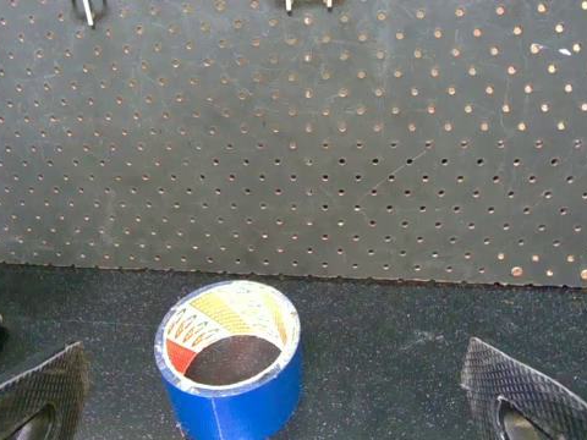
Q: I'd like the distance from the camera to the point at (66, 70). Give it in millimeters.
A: approx. 316mm
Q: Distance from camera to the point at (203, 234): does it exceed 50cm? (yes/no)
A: no
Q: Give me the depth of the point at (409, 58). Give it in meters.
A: approx. 0.283m
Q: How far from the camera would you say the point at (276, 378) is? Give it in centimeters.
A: approx. 21.5cm
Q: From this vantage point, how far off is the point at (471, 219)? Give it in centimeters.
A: approx. 31.7cm
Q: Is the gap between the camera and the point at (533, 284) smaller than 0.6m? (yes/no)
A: yes
